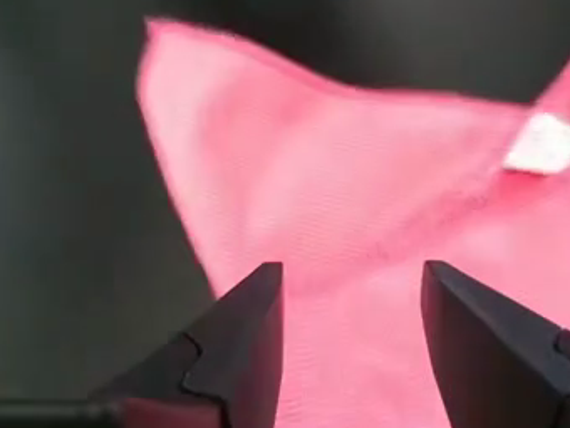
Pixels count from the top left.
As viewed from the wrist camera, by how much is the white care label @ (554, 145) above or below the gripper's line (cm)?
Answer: Up by 0.6 centimeters.
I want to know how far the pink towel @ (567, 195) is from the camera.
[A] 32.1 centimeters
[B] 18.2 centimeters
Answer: [B]
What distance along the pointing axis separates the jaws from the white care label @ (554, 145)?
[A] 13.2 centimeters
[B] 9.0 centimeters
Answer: [B]
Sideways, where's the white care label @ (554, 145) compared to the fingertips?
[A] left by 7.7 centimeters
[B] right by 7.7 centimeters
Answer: [B]
